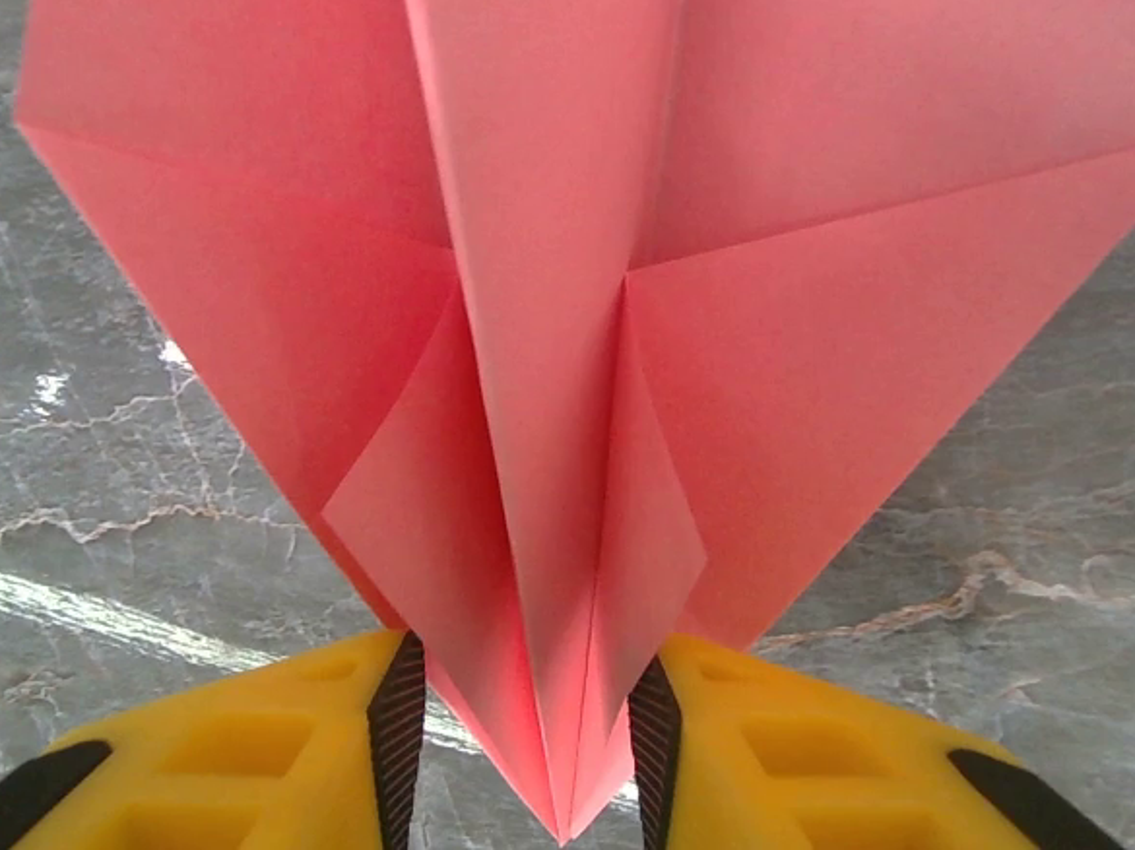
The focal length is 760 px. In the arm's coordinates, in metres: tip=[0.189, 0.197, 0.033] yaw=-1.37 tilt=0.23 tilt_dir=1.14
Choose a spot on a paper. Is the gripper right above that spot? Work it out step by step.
Paper: at (588, 326)
Spot straight below the gripper: (535, 638)
Offset right in the picture: about 0.007 m
Offset up in the picture: about 0.043 m
Picture right, in the arm's axes = (cos(yaw), sin(yaw)) = (cos(-1.37), sin(-1.37)) = (0.199, -0.980)
Picture up, in the arm's axes = (-sin(yaw), cos(yaw)) = (0.980, 0.199)
Move = offset right * picture right + offset up * picture up = 0.007 * (0.199, -0.980) + 0.043 * (0.980, 0.199) = (0.044, 0.002) m
Goal = tip + move = (0.189, 0.197) + (0.044, 0.002) = (0.233, 0.199) m
Length of the move = sqrt(0.044^2 + 0.002^2) = 0.044 m
Lined up (within 0.02 m)? 0.044 >= 0.02, so no
